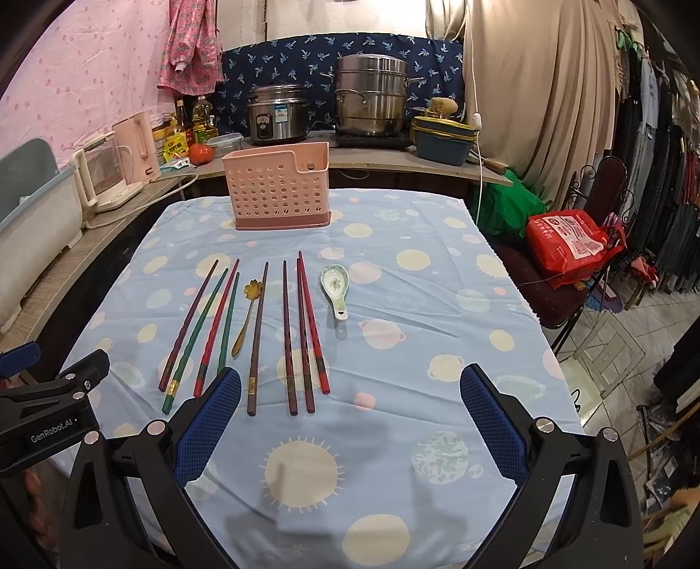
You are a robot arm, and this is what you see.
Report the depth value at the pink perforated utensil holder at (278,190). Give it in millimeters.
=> 432 millimeters
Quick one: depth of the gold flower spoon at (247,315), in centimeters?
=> 31.9 centimeters
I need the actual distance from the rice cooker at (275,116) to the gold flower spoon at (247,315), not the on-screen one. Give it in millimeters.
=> 908 millimeters
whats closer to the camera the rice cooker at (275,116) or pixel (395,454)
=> pixel (395,454)
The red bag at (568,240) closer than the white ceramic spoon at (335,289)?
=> no
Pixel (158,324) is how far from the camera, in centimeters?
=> 30.0 centimeters
